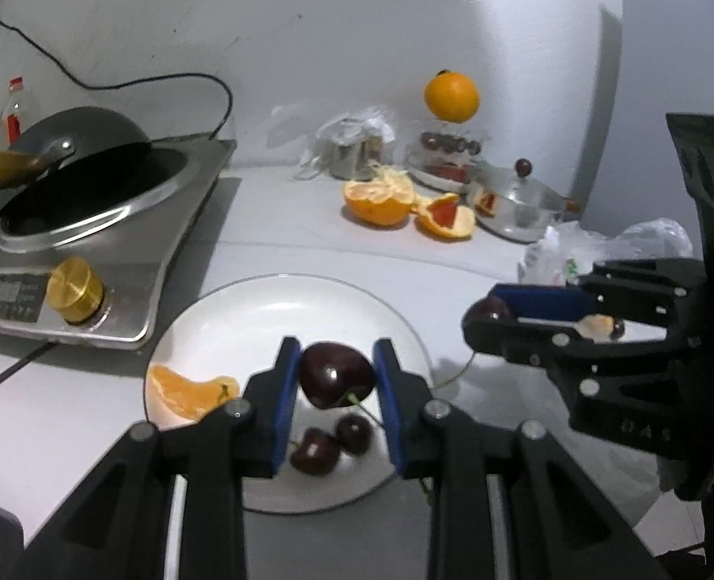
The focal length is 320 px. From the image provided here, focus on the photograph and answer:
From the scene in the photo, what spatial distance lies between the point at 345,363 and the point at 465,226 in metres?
0.355

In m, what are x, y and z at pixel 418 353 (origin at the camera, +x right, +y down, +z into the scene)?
(0.042, 0.043, 0.212)

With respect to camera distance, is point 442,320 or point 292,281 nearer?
point 292,281

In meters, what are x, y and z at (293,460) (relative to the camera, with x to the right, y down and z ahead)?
(-0.032, 0.091, 0.150)

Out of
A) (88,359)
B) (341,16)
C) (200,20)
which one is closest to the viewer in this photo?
(88,359)

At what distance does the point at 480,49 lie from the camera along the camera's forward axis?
19.87 inches

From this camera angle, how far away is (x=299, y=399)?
0.201 m

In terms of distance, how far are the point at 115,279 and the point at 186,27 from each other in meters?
0.501

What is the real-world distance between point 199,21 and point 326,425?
2.039ft

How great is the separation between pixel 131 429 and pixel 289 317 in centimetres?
18.7

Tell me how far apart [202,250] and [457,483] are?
0.349 m

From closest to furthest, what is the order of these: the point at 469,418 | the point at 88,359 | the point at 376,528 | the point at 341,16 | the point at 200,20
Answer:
the point at 469,418 → the point at 376,528 → the point at 88,359 → the point at 200,20 → the point at 341,16

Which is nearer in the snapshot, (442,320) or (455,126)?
(442,320)

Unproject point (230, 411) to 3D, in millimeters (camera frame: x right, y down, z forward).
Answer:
(-32, 32, 75)

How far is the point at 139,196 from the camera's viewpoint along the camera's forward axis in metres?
0.231

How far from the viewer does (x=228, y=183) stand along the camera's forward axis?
1.599ft

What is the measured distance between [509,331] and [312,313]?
160 millimetres

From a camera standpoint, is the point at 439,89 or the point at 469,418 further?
the point at 439,89

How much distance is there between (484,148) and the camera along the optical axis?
2.172ft

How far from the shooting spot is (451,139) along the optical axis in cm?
49.3

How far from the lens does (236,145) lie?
41.6 centimetres

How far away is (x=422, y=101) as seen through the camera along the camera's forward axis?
22.10 inches

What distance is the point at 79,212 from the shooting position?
0.200m
